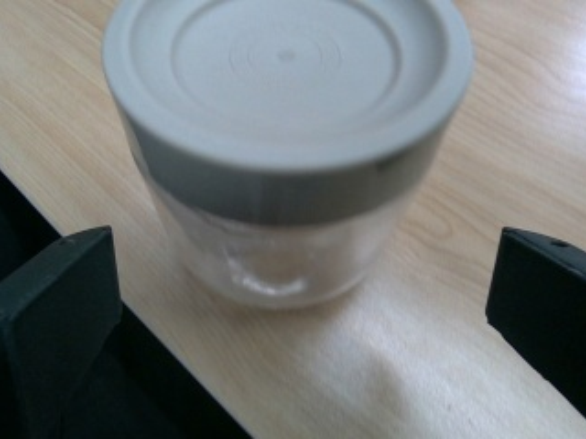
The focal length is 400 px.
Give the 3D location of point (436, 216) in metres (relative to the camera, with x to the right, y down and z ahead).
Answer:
(0.059, -0.001, 0.169)

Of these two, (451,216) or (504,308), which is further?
(451,216)

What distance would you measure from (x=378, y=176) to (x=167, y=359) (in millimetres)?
105

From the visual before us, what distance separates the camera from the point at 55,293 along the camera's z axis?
0.064 meters

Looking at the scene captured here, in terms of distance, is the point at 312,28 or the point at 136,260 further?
the point at 136,260

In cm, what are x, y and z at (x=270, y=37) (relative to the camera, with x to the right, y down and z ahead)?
(-0.5, -4.2, 9.2)

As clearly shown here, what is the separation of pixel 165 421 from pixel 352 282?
3.23 inches

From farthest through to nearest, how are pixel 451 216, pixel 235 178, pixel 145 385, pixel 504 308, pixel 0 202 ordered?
pixel 0 202
pixel 451 216
pixel 145 385
pixel 504 308
pixel 235 178

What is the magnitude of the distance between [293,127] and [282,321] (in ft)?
0.277

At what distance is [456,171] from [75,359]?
0.541 feet

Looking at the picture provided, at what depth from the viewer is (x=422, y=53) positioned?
86 mm

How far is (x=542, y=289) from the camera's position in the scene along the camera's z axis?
80 millimetres

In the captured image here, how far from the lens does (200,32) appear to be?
0.092 metres

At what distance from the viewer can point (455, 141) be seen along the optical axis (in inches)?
7.47

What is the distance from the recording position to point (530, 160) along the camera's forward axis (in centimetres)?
18.6

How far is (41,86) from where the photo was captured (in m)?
0.195

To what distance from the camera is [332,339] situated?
14.1cm
